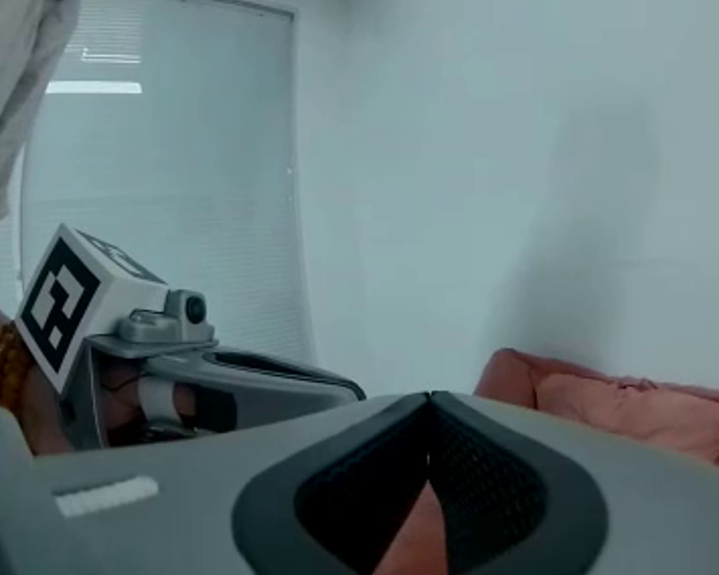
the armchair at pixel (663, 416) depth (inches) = 13.3
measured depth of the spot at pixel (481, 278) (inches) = 31.5
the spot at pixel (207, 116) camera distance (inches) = 43.7
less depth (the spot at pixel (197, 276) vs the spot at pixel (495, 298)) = spot at pixel (495, 298)
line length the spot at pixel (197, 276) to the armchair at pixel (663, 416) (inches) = 55.4
